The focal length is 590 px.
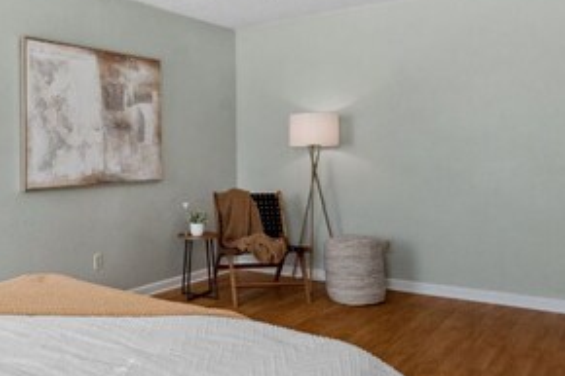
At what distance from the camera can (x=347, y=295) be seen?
15.7ft

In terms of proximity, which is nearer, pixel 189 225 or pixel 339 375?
pixel 339 375

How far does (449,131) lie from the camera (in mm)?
5070

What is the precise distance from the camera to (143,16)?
185 inches

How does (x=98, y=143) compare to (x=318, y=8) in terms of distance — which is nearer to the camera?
(x=98, y=143)

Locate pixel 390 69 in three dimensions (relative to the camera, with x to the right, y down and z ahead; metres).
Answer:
(0.86, -1.01, 5.23)

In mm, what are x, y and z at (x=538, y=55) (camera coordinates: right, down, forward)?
(1795, -975, 4760)

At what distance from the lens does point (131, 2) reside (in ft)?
15.0

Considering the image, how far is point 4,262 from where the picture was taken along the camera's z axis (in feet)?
11.8

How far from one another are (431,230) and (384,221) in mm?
379

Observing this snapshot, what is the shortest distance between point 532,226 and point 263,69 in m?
2.61

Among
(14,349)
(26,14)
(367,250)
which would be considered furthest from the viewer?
(367,250)

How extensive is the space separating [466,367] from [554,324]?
126cm

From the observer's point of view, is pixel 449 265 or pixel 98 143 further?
pixel 449 265

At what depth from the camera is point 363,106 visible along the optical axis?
5360 millimetres

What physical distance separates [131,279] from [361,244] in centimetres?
183

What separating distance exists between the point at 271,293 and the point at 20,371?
3735 millimetres

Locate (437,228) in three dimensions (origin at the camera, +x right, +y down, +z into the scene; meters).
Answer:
(1.19, 0.32, 5.15)

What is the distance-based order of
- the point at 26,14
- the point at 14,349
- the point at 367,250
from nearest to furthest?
the point at 14,349
the point at 26,14
the point at 367,250

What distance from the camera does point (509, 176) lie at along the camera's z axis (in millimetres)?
4902

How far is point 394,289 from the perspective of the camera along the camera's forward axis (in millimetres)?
5305

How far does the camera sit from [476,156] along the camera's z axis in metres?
5.00

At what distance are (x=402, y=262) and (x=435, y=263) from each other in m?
0.26
